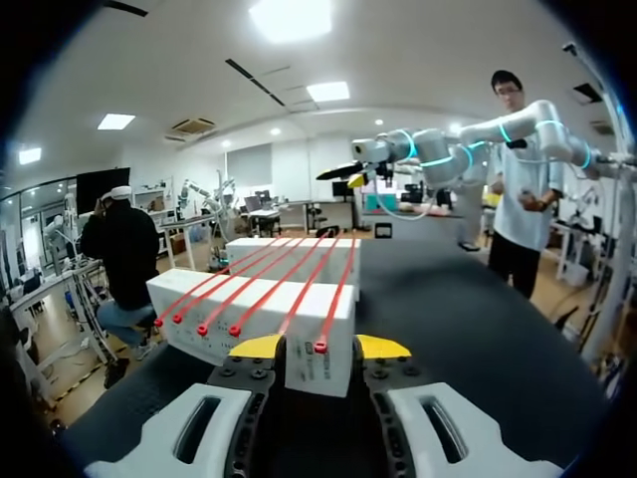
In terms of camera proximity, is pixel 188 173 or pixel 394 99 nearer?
pixel 394 99

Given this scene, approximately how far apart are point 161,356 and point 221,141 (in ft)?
17.21

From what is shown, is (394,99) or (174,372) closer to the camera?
(174,372)

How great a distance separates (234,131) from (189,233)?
277.5 centimetres

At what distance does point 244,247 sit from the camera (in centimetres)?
40.8

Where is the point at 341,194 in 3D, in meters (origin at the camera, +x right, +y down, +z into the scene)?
(0.431, -1.182, 4.725)

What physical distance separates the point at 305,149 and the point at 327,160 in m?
0.65

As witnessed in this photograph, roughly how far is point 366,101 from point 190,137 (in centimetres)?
379.8

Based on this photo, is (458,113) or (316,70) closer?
(316,70)

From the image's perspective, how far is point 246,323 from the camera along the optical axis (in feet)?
0.59

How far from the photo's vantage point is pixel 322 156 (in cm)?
484.1

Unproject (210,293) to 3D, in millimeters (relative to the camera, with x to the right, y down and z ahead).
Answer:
(-118, 49, 195)

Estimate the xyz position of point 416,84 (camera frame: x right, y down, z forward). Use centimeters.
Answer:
(139.4, -242.0, 221.9)

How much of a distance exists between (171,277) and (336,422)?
27.5cm

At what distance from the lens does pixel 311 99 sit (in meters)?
2.94

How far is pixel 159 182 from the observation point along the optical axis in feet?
11.82

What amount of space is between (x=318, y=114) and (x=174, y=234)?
4.02m

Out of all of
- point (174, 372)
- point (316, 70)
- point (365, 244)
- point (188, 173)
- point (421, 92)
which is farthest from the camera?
point (188, 173)

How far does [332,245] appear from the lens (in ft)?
1.23

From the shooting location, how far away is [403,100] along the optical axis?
2.88m

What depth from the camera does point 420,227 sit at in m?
1.72

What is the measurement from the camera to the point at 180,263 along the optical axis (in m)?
3.06

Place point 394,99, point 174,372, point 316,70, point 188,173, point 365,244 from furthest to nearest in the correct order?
point 188,173 → point 394,99 → point 316,70 → point 365,244 → point 174,372
